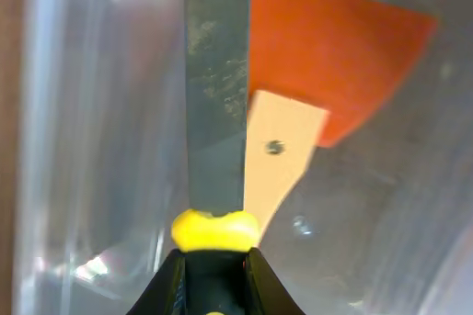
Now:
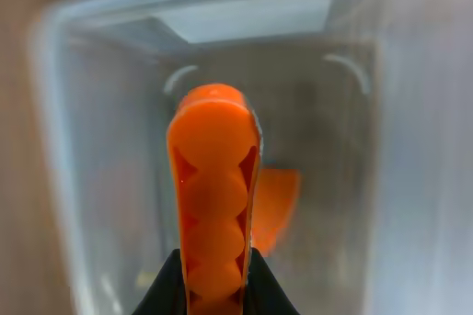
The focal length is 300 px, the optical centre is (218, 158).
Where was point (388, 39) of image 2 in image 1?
out of view
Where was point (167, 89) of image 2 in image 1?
out of view
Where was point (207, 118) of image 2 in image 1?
moved
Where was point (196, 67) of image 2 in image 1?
out of view
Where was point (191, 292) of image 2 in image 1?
on the gripper
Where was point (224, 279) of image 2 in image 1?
moved
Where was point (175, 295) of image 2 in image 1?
on the gripper
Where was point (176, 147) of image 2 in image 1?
moved
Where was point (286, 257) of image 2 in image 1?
[351, 171]
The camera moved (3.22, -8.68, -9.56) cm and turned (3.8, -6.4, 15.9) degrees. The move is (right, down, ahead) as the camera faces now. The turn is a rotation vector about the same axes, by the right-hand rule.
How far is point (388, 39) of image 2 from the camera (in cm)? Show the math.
Same point in image 1: out of view, so can't triangulate
Depth ~ 19.6 cm
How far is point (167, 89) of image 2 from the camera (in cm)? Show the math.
Same point in image 1: out of view, so can't triangulate
Depth ~ 23.7 cm
